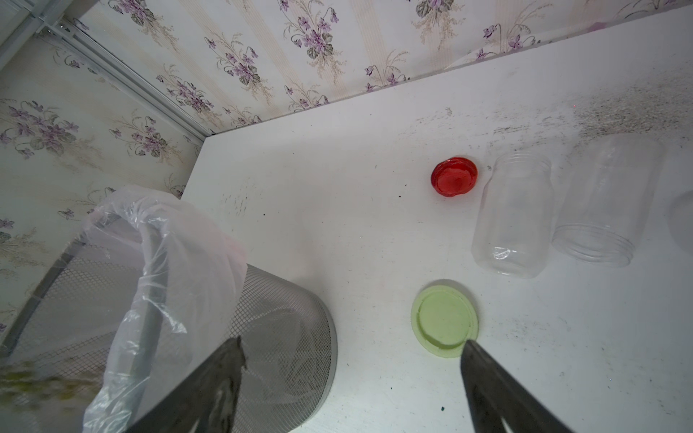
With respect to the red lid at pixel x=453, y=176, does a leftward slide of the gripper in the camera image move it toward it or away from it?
Away from it
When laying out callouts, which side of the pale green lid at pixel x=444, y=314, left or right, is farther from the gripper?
Right
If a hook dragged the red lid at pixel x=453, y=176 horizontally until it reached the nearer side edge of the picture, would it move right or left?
Right
